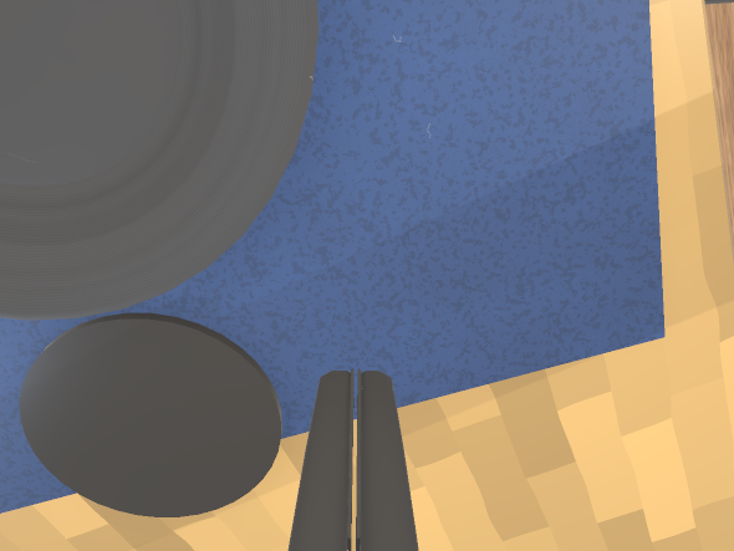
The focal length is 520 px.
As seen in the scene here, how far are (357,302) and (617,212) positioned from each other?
0.092 meters

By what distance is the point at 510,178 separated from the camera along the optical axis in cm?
16.5

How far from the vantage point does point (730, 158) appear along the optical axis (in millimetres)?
856

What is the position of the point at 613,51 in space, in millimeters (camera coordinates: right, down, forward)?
(71, -65, 151)

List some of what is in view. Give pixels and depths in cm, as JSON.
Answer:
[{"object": "coaster", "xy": [151, 414], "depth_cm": 19.2}, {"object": "plate", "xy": [120, 128], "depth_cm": 14.7}]

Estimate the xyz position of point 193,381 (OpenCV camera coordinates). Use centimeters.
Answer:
(-6.3, 3.8, 18.6)

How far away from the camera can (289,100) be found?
133 mm

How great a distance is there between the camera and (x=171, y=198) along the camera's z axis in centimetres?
14.9

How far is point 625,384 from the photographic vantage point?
0.206 m

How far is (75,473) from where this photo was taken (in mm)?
202

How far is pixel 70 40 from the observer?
137 mm

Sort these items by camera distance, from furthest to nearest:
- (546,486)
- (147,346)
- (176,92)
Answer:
(546,486) → (147,346) → (176,92)

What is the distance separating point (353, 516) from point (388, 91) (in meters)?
0.178

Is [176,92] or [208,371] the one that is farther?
[208,371]

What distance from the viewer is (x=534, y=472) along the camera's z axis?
0.733ft

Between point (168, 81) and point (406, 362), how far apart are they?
12.2 cm

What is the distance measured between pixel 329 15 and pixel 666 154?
0.113m

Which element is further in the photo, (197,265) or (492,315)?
(492,315)
